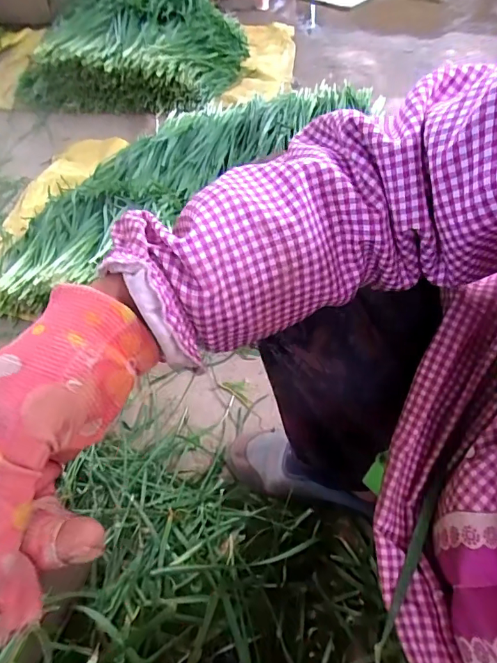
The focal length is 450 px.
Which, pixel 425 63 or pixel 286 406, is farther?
pixel 425 63

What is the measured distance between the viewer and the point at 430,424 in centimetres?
32.3

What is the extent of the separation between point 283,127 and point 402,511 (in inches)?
28.92

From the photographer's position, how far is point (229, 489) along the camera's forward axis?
24.33 inches

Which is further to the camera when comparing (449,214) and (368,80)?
(368,80)

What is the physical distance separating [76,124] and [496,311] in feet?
3.78

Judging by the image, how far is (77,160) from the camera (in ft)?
3.60

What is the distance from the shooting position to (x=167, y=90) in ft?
3.77

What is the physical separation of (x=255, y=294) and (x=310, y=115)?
2.633 feet

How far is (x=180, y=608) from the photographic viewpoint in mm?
483

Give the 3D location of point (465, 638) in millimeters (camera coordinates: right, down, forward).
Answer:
(115, 163, 250)

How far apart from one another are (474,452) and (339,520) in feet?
1.25

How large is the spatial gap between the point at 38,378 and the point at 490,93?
0.784ft

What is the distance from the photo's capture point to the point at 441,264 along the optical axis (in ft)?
0.93

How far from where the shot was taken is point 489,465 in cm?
25.5

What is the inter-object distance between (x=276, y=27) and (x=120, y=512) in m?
1.54

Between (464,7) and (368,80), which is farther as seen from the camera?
(464,7)

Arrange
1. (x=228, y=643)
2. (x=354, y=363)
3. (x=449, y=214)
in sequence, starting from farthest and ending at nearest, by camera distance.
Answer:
(x=228, y=643)
(x=354, y=363)
(x=449, y=214)

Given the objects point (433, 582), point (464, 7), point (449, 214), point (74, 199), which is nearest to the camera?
point (449, 214)

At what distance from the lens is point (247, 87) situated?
1.23 meters

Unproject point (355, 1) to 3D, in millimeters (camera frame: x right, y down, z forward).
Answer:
(411, -1269, 1700)

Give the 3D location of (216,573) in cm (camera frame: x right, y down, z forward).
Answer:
(-3.6, 26.7, 51.0)

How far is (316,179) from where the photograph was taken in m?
0.26
